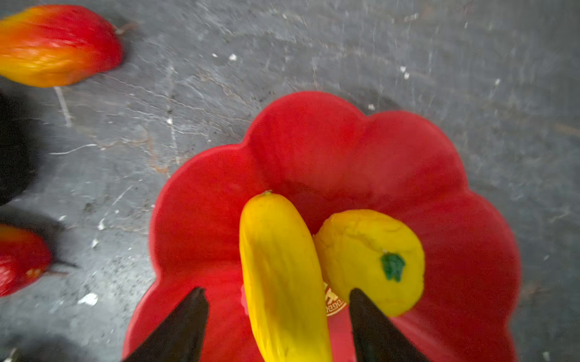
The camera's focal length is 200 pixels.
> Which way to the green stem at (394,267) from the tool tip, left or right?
right
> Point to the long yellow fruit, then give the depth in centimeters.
(280,257), 12 cm
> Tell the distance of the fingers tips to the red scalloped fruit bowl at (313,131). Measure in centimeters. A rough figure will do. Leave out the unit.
10
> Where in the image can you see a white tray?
Not in frame.
